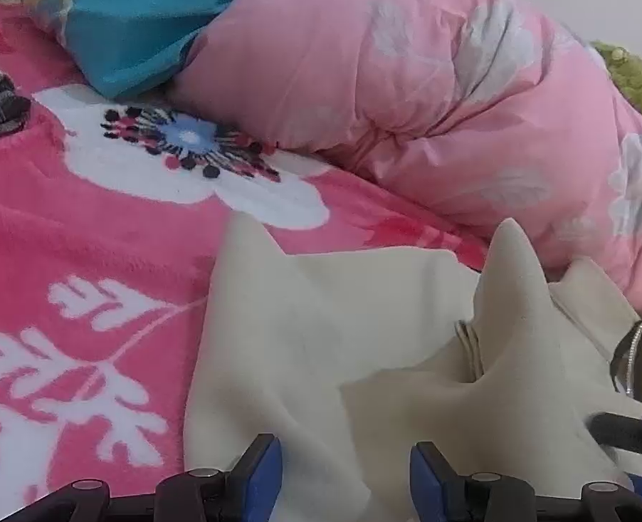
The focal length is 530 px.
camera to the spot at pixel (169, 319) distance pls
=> About 21.2 centimeters
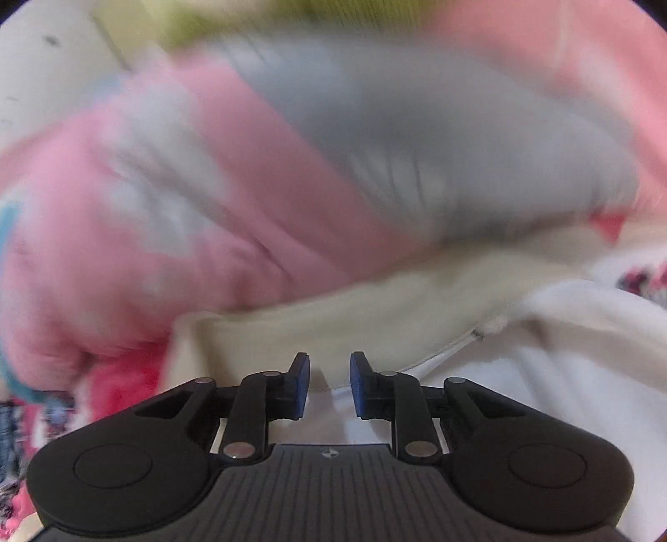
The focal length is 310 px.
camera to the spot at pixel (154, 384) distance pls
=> About 24.4 centimeters
